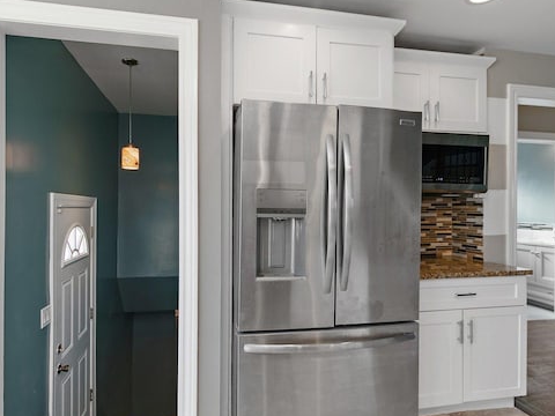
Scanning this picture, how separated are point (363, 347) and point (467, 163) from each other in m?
1.63

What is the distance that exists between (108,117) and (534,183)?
597 cm

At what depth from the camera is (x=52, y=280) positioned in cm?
237

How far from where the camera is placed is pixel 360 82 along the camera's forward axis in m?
2.42

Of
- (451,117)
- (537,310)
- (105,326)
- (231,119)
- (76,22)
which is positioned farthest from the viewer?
(537,310)

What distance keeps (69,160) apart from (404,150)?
222 cm

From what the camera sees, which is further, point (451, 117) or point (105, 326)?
point (105, 326)

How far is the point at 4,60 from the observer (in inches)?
71.0

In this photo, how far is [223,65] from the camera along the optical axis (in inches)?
85.9

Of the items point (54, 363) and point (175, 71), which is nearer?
point (54, 363)

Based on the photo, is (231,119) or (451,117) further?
(451,117)

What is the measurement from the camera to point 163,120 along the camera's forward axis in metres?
5.18

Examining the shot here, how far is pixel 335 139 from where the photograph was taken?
1960mm

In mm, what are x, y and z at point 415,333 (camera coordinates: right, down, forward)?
(720, 657, 2122)

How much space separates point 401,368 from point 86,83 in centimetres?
312

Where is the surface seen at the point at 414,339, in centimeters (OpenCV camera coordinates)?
(71, 68, 210)

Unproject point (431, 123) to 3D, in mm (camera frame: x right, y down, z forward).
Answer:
(1072, -592, 2857)

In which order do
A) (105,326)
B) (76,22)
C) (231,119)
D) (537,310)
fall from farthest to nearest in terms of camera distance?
(537,310), (105,326), (231,119), (76,22)

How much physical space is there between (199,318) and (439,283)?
1.53 metres

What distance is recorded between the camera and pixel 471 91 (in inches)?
119

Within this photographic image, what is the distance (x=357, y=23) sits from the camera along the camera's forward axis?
7.86 ft

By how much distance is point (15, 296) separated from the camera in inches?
76.0

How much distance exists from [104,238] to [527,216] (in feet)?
19.6
